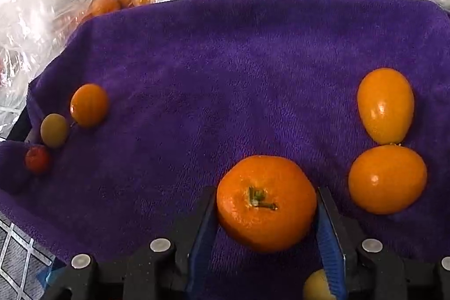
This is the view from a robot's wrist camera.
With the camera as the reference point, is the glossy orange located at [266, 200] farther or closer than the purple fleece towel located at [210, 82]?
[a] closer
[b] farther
[a] closer
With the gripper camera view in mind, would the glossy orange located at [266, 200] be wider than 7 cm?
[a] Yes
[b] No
[b] No
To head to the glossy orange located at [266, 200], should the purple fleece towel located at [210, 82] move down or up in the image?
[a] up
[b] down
[b] down
